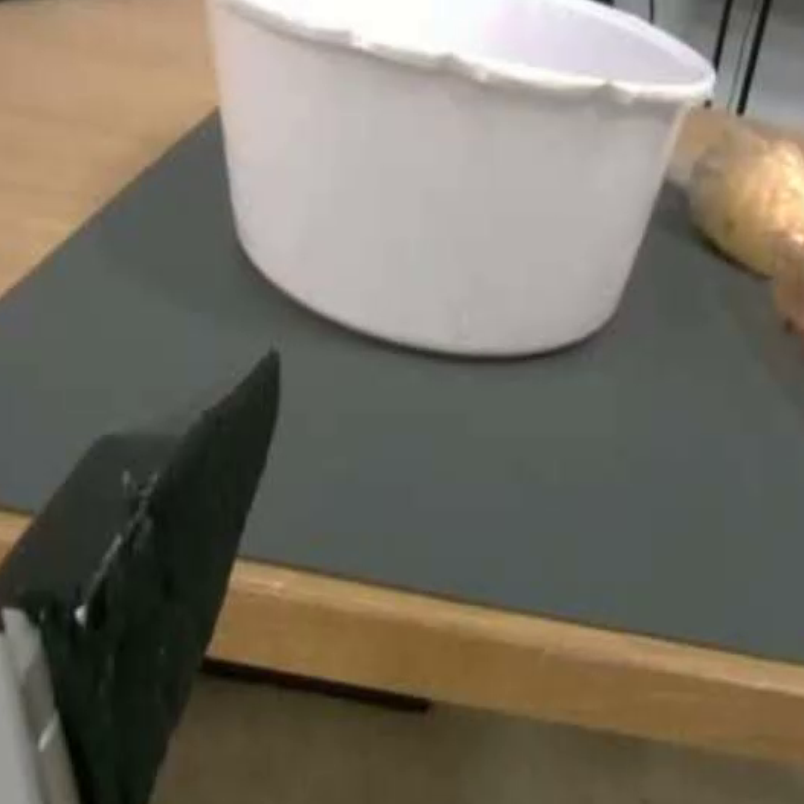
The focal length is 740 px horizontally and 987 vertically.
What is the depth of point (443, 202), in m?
0.270
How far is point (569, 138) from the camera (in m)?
0.267
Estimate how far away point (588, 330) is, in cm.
33.2
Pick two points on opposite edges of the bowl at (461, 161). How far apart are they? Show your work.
Physical size ≈ 18.1 cm
Opposite edges: (219, 95), (652, 213)
Apparent size = sqrt((652 - 219)^2 + (213 - 95)^2) = 449 px
